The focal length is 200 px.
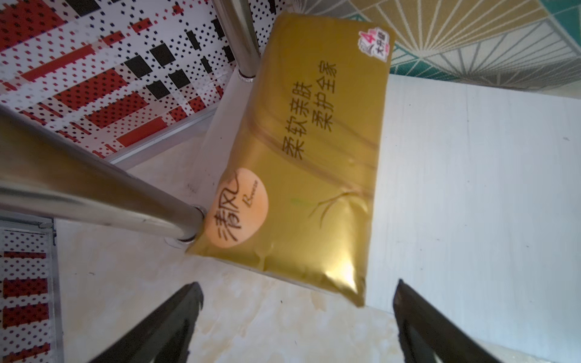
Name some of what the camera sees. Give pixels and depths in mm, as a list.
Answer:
- chrome leg (94, 194): 84 mm
- shelved pack (307, 164): 91 mm

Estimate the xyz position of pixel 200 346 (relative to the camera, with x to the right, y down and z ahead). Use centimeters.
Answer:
(-8.9, 15.0, 19.4)

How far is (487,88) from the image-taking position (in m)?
0.193

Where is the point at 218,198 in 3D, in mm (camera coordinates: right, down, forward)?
(-34, 8, 92)

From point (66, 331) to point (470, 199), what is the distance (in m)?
0.397

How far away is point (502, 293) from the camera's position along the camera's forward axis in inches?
5.37

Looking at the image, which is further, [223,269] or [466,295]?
[223,269]

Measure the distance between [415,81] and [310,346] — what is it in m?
0.258

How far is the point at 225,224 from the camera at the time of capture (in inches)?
3.38

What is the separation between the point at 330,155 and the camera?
93mm

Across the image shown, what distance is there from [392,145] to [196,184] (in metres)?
0.176

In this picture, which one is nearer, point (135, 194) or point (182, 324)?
point (182, 324)

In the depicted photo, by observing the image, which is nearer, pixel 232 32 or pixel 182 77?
pixel 232 32

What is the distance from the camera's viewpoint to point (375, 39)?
0.122 meters

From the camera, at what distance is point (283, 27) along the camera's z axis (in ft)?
0.431

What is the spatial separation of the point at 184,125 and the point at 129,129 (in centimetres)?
7.3

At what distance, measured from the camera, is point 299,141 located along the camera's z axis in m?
0.095

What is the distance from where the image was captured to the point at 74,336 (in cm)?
20.6
